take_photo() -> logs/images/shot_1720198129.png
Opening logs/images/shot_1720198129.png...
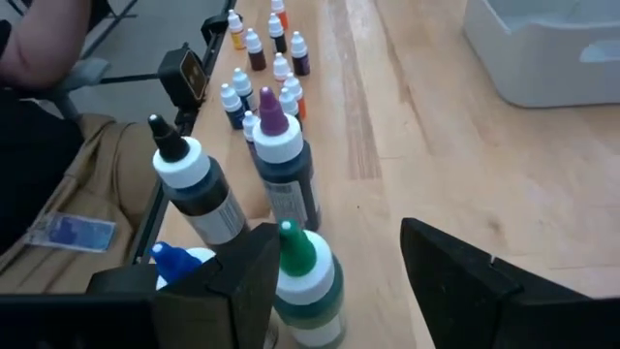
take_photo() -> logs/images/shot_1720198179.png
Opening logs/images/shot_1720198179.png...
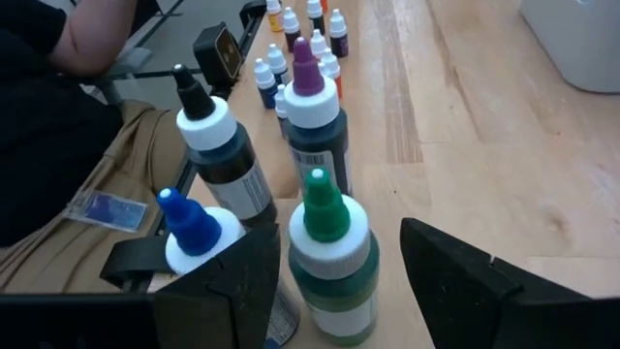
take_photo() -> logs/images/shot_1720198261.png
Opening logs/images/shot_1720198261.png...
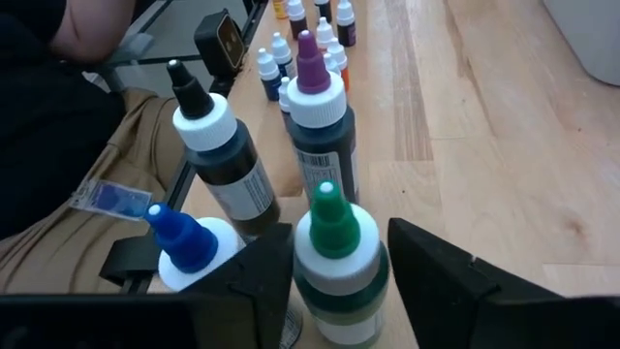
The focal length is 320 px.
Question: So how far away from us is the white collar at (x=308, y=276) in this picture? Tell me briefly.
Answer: Roughly 10.0 cm from the viewpoint.

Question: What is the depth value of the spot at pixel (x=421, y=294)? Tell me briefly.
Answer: Maybe 8.1 cm.

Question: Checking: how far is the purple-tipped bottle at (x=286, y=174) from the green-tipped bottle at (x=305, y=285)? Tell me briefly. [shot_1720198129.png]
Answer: Just about 7.4 cm.

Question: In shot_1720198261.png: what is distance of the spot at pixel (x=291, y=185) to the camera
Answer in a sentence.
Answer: I'd say 23.3 cm.

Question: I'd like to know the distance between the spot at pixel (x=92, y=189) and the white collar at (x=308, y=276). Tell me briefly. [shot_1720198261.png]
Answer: About 58.2 cm apart.

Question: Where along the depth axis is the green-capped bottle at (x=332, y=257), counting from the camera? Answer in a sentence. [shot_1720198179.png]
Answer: The green-capped bottle at (x=332, y=257) sits about 10.3 cm away.

